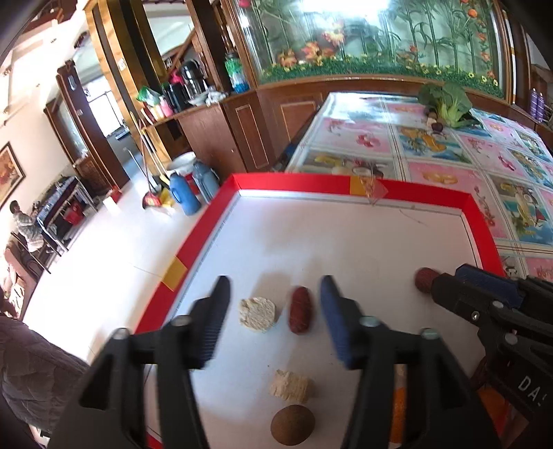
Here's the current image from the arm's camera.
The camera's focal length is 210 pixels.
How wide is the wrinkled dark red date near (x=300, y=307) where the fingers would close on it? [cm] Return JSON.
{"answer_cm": 1.4}
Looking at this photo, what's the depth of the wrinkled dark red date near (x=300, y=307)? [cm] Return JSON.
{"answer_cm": 12.2}
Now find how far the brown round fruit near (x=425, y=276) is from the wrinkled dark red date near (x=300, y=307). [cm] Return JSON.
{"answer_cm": 8.6}
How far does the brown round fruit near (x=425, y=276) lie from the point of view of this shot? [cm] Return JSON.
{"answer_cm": 11.2}
